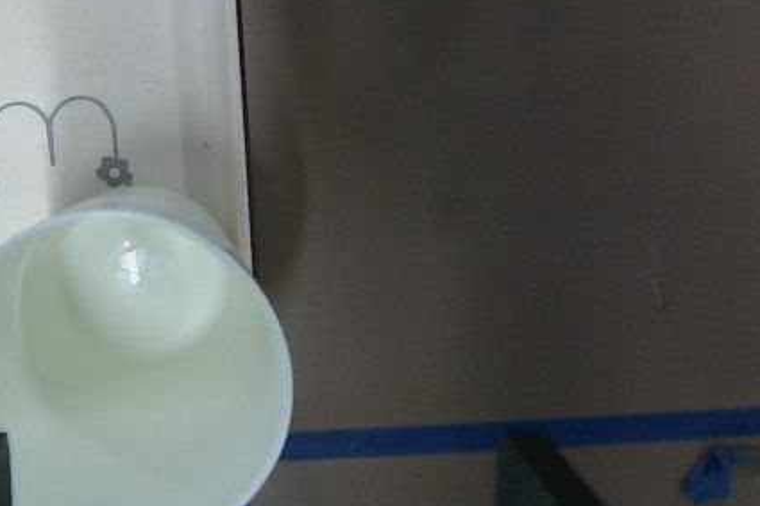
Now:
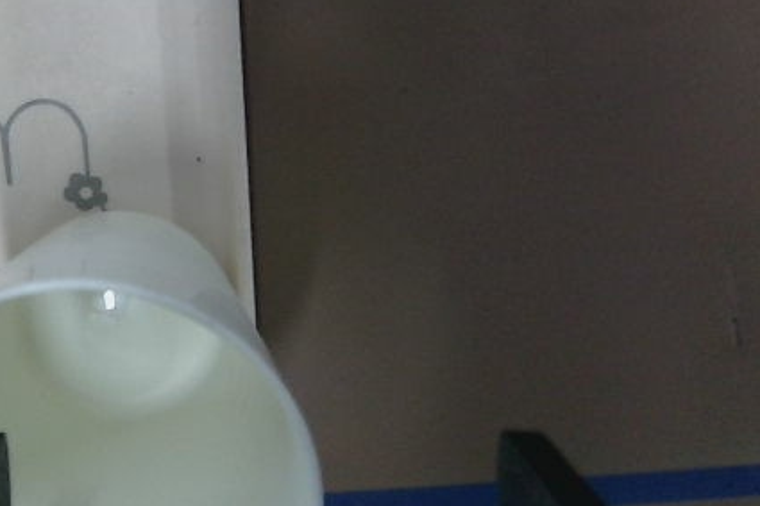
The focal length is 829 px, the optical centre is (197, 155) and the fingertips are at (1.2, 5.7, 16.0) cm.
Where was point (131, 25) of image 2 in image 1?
[151, 36]
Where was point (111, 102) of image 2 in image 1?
[136, 98]
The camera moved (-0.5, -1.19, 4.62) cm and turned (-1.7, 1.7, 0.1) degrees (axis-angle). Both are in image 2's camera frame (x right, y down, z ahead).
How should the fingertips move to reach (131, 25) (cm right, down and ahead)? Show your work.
In image 1: (151, 36)
Lens distortion: small, but the parallax is too slight for a reliable depth
Estimated depth ≈ 20.0 cm
Right of the camera = (x - centre x) · depth / focal length = (131 - 197) · 20.0 / 829 = -1.6 cm
Down from the camera = (y - centre y) · depth / focal length = (25 - 155) · 20.0 / 829 = -3.1 cm
Offset = (right, down, depth) - fingertips = (-1.6, -3.1, 20.0) - (1.2, 5.7, 16.0) = (-2.8, -8.8, 4.0) cm
Would closing now pinch that exact spot? no
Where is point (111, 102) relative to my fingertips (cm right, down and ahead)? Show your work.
In image 1: (136, 98)
Lens distortion: small
Corrected for the turn = (136, 98) rotated by (1.7, -1.7, -0.1) degrees = (111, 73)
Parallax in y = 73 - 102 = -29 px
Pixels from centre = 73 - 155 = -82 px
Depth = (focal length · move down - pixels from centre · move ahead) / parallax = (829 · (-1.19) - (-82) · 4.62) / (-29) = (-986.51 - (-378.84)) / (-29) = -607.67 / (-29) = 21.0 cm
Right of the camera = (x - centre x) · depth / focal length = (111 - 197) · 21.0 / 829 = -2.2 cm
Down from the camera = (y - centre y) · depth / focal length = (102 - 155) · 21.0 / 829 = -1.3 cm
Offset = (right, down, depth) - fingertips = (-2.2, -1.3, 21.0) - (1.2, 5.7, 16.0) = (-3.4, -7.0, 5.0) cm
Would closing now pinch that exact spot? no
